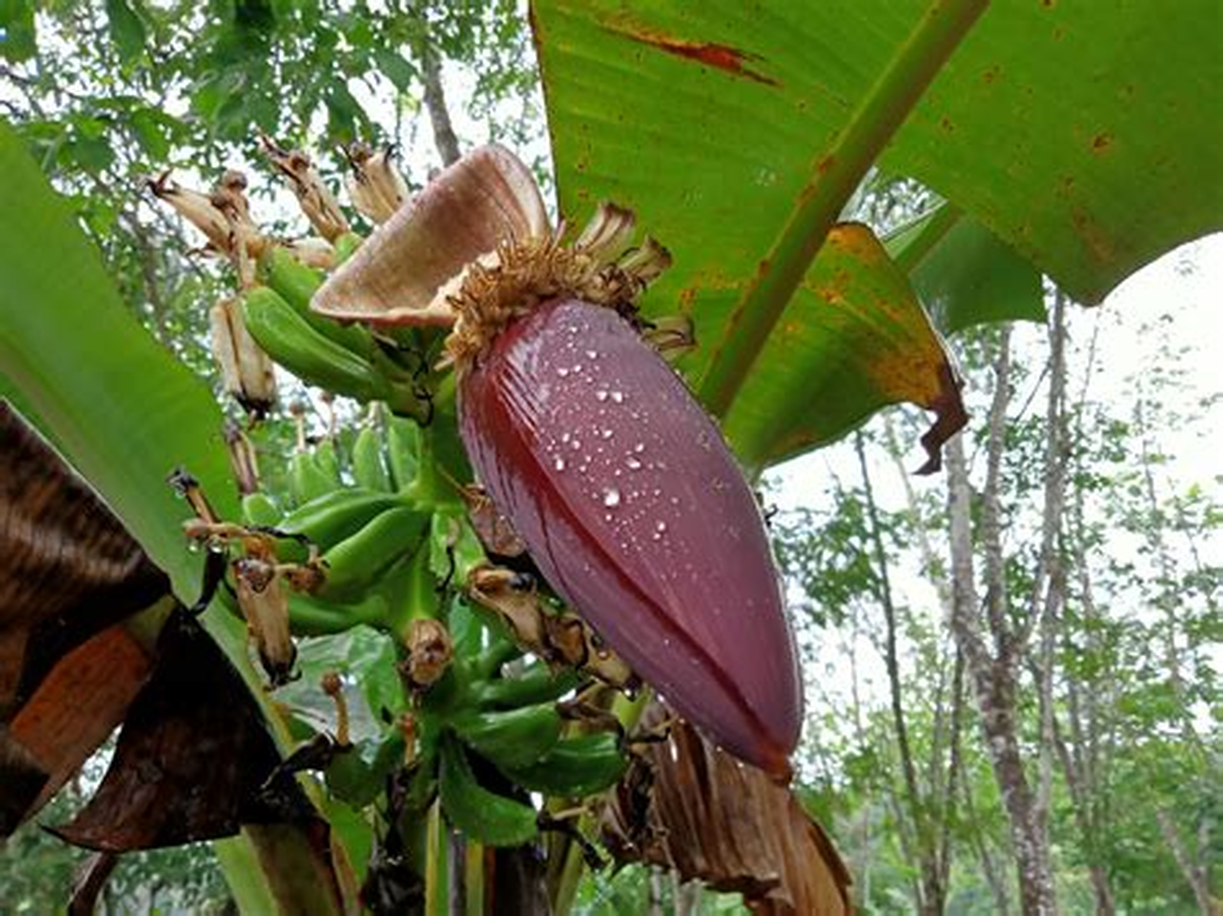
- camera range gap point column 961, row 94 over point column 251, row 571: 0.21 m.
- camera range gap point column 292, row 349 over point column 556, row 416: 0.17 m.
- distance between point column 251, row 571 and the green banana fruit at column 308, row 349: 0.14 m.
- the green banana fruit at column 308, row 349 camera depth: 0.91 m.
